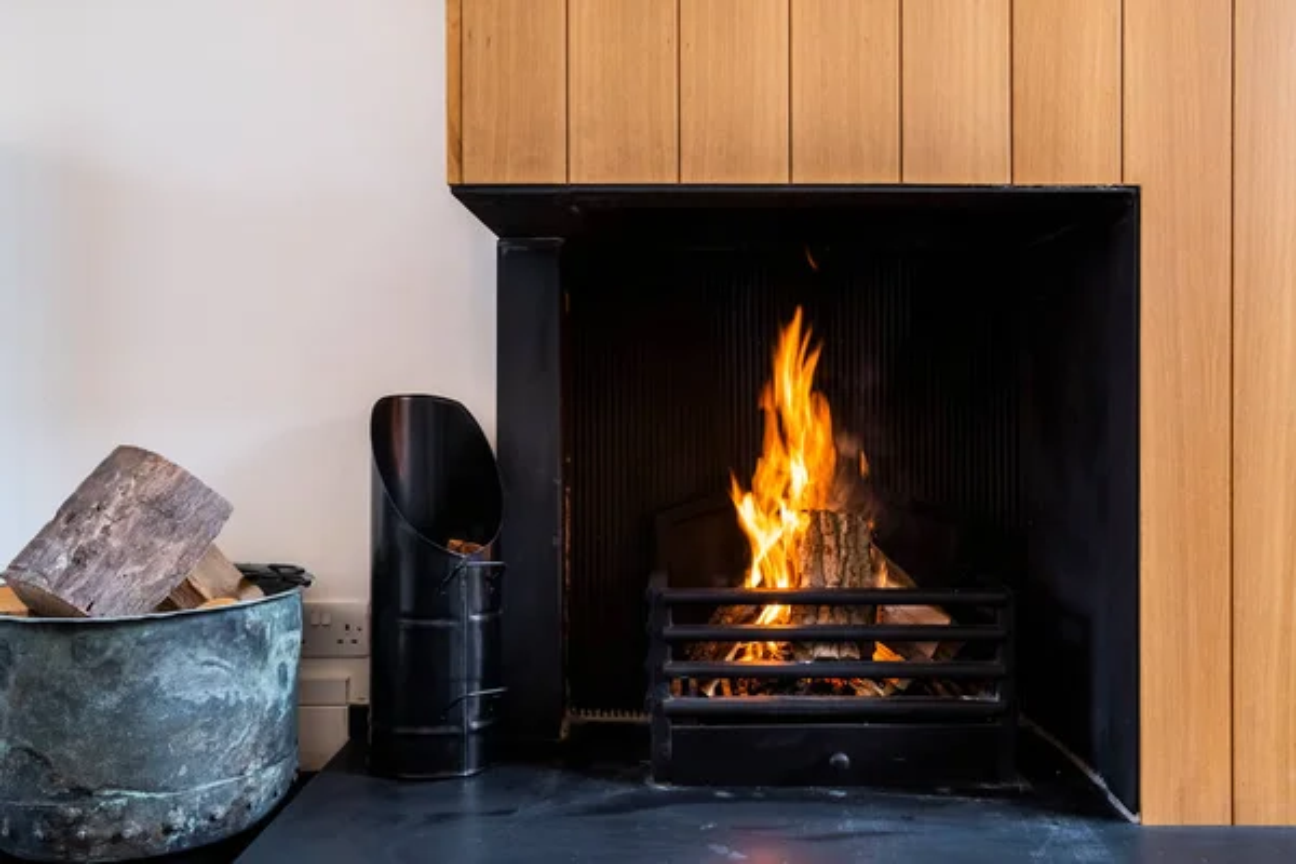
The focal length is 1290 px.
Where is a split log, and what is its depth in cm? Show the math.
Location: (834, 569)
Endpoints: (830, 657), (839, 513)
Span in the image = √((839 - 830)² + (657 - 513)²) = 144 px
Real span ≈ 20.3 cm
Distance from the camera = focal length · real span / span in the image = 1290 · 20.3 / 144 = 181.9 cm
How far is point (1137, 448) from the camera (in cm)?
155.0
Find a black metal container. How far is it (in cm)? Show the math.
Location: (435, 590)
Endpoints: (430, 396), (435, 776)
Span in the image = √((435 - 430)² + (776 - 396)²) = 380 px
Real span ≈ 49.4 cm
Distance from the camera = focal length · real span / span in the image = 1290 · 49.4 / 380 = 167.7 cm
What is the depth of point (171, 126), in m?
1.88
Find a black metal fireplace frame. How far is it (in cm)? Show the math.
Location: (698, 225)
Endpoints: (504, 478), (1126, 186)
Span in the image = √((1126 - 504)² + (478 - 186)²) = 687 px
Real span ≈ 96.5 cm
Distance from the camera = focal length · real span / span in the image = 1290 · 96.5 / 687 = 181.2 cm
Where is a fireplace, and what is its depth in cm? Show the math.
Location: (934, 433)
Endpoints: (500, 394), (1135, 549)
Span in the image = √((1135 - 500)² + (549 - 394)²) = 654 px
Real span ≈ 93.0 cm
Distance from the camera = focal length · real span / span in the image = 1290 · 93.0 / 654 = 183.4 cm
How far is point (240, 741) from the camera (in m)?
1.59
